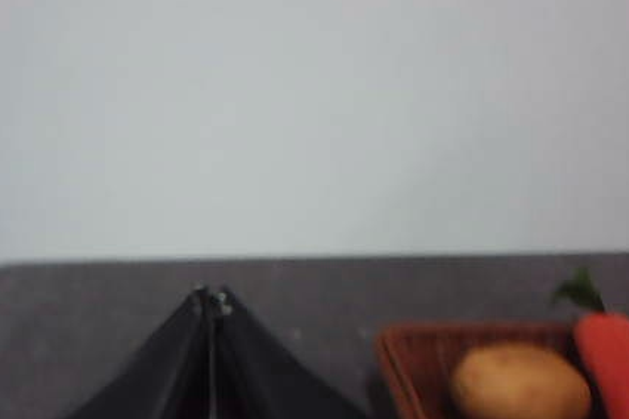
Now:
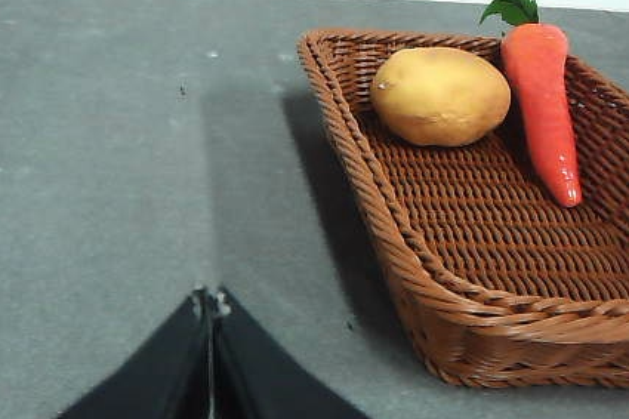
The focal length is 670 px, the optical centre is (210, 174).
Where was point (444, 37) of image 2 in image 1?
[517, 324]
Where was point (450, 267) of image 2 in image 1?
out of view
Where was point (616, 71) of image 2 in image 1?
out of view
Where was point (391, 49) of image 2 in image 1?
[465, 344]
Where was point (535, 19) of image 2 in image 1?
[601, 309]
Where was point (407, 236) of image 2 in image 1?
out of view
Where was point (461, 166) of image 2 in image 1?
out of view
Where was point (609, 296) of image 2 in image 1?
out of view
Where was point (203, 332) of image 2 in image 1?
on the gripper
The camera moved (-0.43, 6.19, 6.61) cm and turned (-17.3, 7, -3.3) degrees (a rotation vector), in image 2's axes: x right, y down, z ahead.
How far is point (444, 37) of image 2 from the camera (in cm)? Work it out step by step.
Same point in image 1: (517, 324)
Lens distortion: small
Without the rotation = (517, 324) rotated by (17.3, -7, 3.3) degrees = (414, 131)
Shift in y = 131 - 37 = 94 px
Pixels from centre = 131 - 174 = -43 px
Depth = (focal length * move down - pixels from centre * move ahead) / shift = (670 * 6.19 - (-43) * 6.61) / 94 = (4147.3 - (-284.23)) / 94 = 4431.53 / 94 = 47.1 cm
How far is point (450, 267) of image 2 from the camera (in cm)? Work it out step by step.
Same point in image 1: out of view, so can't triangulate
Depth: about 33.4 cm
